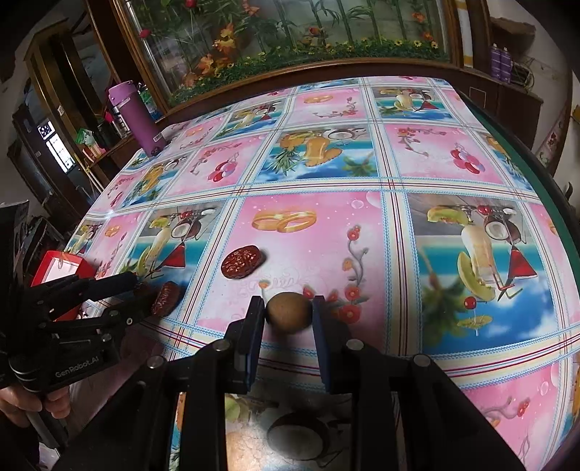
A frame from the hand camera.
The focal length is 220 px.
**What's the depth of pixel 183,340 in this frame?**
The camera's distance to pixel 183,340 comes out to 12.7 centimetres.

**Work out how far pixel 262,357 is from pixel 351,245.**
Going straight from pixel 262,357 to pixel 351,245 covers 9.0 centimetres.

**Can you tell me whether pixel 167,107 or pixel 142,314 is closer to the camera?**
Comparing pixel 167,107 and pixel 142,314, the smaller distance from the camera belongs to pixel 142,314.

